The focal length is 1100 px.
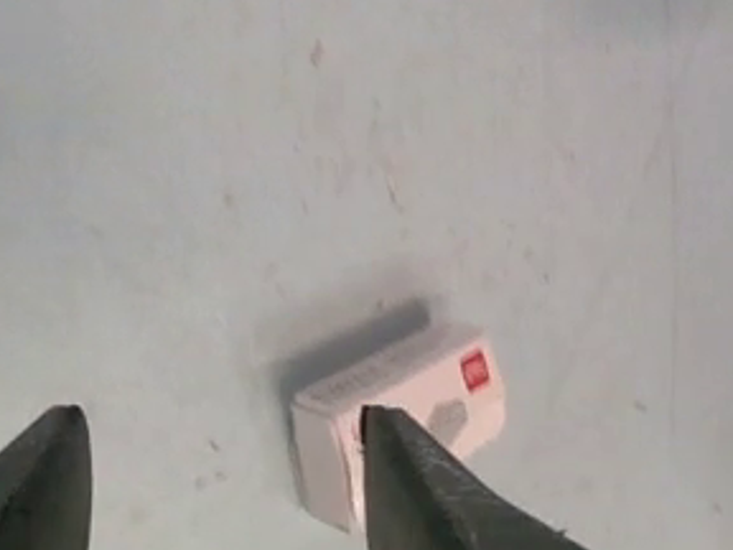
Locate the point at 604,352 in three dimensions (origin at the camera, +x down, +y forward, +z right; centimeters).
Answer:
(2.4, 34.1, 7.0)

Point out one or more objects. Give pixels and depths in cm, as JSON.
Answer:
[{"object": "small white box", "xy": [418, 370], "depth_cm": 25.6}]

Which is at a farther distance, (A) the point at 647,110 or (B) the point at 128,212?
(A) the point at 647,110

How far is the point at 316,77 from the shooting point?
25.4 centimetres

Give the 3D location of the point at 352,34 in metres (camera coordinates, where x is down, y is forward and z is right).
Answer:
(-0.057, 0.262, -0.004)

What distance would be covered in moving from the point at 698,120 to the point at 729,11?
41mm

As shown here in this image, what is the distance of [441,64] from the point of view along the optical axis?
284 millimetres

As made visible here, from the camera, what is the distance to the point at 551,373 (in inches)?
12.70

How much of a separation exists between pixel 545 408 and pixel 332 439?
9.9 cm

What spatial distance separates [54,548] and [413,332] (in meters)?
0.171

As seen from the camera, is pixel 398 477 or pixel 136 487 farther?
pixel 136 487

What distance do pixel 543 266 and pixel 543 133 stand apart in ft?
0.122

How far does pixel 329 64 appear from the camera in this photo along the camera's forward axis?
0.257 metres

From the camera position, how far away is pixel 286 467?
9.95 inches

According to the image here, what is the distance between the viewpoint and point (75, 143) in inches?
8.28

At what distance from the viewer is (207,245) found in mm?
234

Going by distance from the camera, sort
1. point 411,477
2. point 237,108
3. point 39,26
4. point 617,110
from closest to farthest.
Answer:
point 411,477 → point 39,26 → point 237,108 → point 617,110

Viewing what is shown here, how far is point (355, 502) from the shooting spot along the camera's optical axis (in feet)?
0.804
